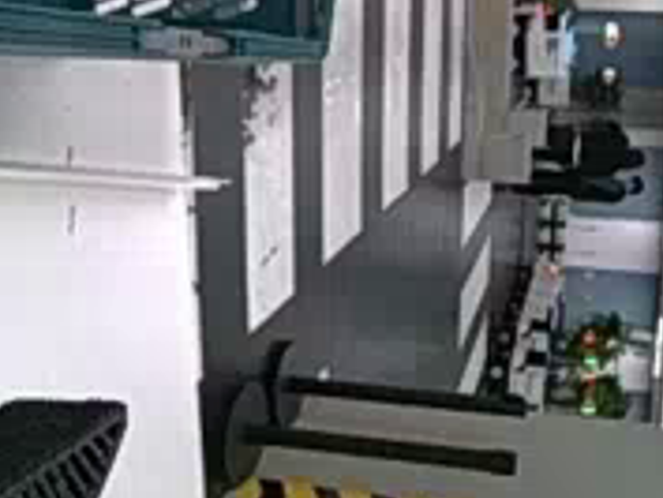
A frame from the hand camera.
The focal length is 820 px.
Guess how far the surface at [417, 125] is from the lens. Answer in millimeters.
Its depth is about 4863 millimeters.
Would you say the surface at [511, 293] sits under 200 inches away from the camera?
No.
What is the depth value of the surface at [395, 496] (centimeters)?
The depth is 261.2 centimeters.
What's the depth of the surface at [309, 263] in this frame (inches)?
127.4 inches from the camera.
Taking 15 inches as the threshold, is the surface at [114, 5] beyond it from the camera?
Yes.
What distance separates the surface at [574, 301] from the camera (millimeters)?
Roughly 12210 millimeters from the viewpoint.
